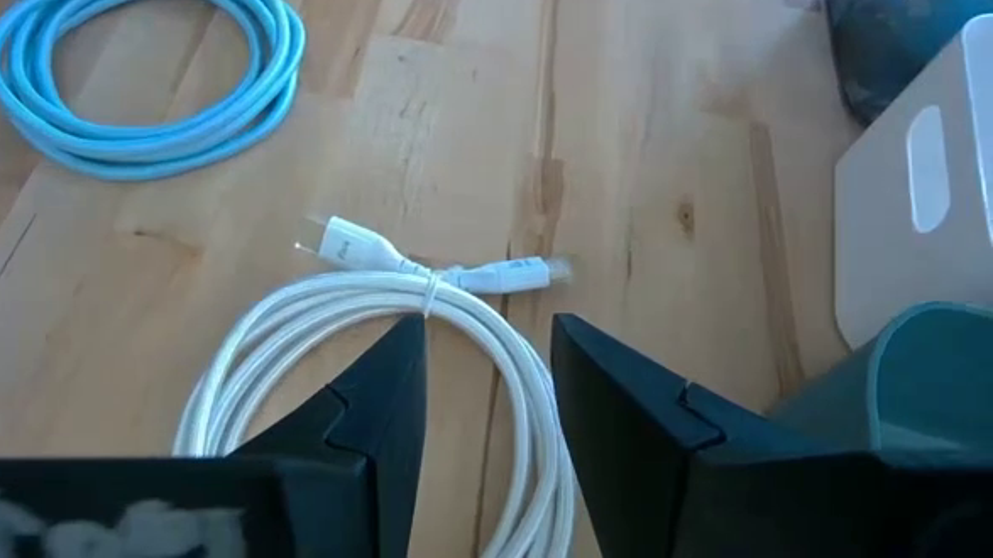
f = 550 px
### Hey, is the blue-grey bin at (904, 398) at most 8 centimetres away from the gripper's fingertips if you measure in a straight line? Write 1 for yes and 0 for no.
0

### Is the white bin at (916, 168) to the right of the fingers? Write 1 for yes and 0 for no.
1

### Compared to the white bin at (916, 168), which way vertically is the blue-grey bin at (904, 398) in the image, down or up?
down

